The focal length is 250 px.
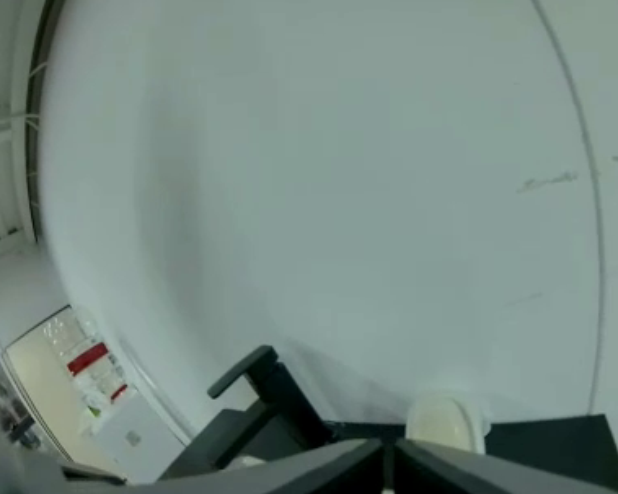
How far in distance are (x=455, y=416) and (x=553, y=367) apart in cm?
11.3

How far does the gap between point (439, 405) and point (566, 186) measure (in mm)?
236

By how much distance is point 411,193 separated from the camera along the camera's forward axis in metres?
0.195

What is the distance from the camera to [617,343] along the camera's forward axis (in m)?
0.093

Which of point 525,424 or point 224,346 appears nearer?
point 525,424

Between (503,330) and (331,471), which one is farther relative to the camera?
(503,330)

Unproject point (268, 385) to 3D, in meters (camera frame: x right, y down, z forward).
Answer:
(-0.059, 0.165, 0.281)

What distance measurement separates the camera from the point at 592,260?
11.0cm

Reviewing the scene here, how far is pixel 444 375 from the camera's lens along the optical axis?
0.682ft

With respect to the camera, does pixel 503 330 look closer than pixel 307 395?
Yes

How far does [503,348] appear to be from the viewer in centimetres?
16.6

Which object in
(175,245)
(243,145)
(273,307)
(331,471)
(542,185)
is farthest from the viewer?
(175,245)

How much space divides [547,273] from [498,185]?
3.25 inches

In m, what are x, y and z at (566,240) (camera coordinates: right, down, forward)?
(0.188, -0.019, 0.123)

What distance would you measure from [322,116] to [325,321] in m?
0.215

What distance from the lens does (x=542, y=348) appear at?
14.2cm

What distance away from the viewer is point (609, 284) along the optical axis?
101 mm

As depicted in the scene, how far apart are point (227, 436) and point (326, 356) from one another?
160 mm

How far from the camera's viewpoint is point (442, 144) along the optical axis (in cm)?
17.2

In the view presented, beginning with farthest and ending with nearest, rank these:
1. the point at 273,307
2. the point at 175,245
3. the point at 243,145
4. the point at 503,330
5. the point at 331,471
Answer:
1. the point at 175,245
2. the point at 273,307
3. the point at 243,145
4. the point at 503,330
5. the point at 331,471

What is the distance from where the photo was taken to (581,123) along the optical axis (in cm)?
10.5

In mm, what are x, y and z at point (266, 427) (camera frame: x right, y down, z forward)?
(-106, 339, 412)

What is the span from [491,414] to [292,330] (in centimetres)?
27.5
